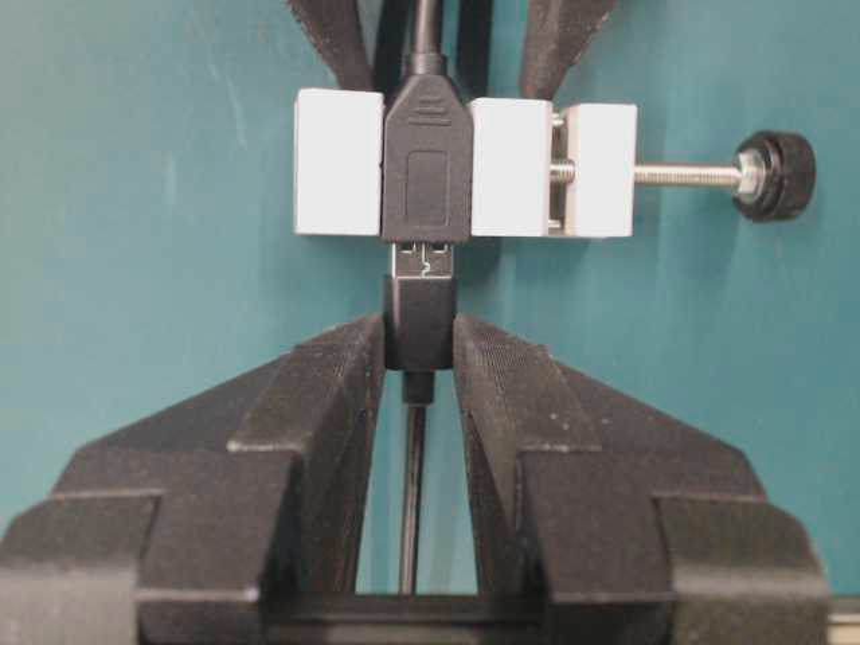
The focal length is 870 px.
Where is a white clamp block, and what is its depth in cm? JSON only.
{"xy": [339, 124], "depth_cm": 16.2}
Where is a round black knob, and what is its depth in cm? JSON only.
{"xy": [786, 153], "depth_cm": 17.0}
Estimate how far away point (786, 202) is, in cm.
17.0
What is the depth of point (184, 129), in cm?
16.7
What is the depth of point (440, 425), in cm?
18.7
